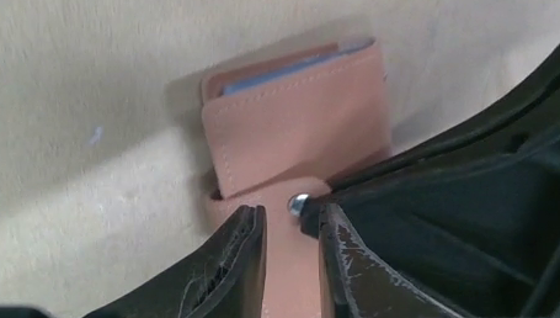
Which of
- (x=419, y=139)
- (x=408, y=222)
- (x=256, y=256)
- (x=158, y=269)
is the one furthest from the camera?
(x=419, y=139)

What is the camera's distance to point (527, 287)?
0.526 ft

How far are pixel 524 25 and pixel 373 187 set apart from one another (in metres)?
0.158

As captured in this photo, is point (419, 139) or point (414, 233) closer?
point (414, 233)

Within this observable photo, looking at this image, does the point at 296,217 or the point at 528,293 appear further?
the point at 296,217

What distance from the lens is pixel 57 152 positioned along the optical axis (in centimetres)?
16.5

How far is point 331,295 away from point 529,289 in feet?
0.335

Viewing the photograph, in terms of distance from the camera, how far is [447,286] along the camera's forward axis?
178mm

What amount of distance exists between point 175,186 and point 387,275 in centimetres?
11.2

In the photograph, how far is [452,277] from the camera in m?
0.177

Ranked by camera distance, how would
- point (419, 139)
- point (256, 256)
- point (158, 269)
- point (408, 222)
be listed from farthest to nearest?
point (419, 139), point (158, 269), point (408, 222), point (256, 256)

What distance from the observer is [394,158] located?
0.604ft

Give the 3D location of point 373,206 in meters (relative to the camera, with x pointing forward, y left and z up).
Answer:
(0.179, -0.032, -0.016)

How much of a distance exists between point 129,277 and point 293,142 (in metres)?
0.074

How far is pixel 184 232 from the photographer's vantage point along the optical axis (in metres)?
0.197

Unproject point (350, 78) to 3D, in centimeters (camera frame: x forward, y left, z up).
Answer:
(19.2, -2.6, 3.0)

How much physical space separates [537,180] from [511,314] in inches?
1.86

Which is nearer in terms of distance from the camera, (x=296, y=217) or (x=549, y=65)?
(x=549, y=65)

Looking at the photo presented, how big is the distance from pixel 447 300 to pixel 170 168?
10.5cm

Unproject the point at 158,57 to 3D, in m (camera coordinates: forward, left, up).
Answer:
(0.172, 0.039, 0.033)

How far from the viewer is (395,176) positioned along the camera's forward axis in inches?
6.92

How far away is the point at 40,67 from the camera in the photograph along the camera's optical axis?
0.508 feet

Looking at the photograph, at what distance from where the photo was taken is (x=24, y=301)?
0.570ft
